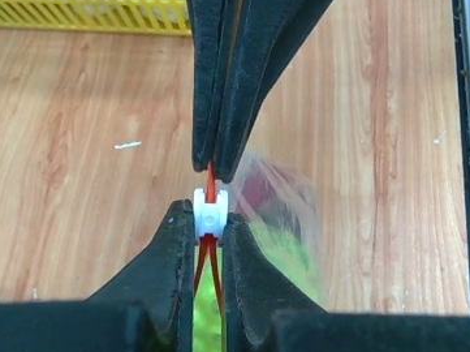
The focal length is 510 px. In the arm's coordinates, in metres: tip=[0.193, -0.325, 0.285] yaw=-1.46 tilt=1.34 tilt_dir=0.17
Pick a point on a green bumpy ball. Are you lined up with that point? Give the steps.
Green bumpy ball: pixel (280, 248)
Where the gripper would land, going straight down: (300, 334)
Offset right in the picture: about -0.011 m
Offset up in the picture: about 0.064 m
Picture right, in the arm's axes = (cos(yaw), sin(yaw)) = (cos(-1.46), sin(-1.46)) = (0.111, -0.994)
Picture up, in the arm's axes = (-sin(yaw), cos(yaw)) = (0.994, 0.111)
Move = offset right * picture right + offset up * picture up = -0.011 * (0.111, -0.994) + 0.064 * (0.994, 0.111) = (0.062, 0.018) m
Target = tip + move = (0.193, -0.325) + (0.062, 0.018) = (0.255, -0.307) m
Length of the move = sqrt(0.062^2 + 0.018^2) = 0.065 m
Lined up (within 0.02 m)? 0.065 >= 0.02, so no
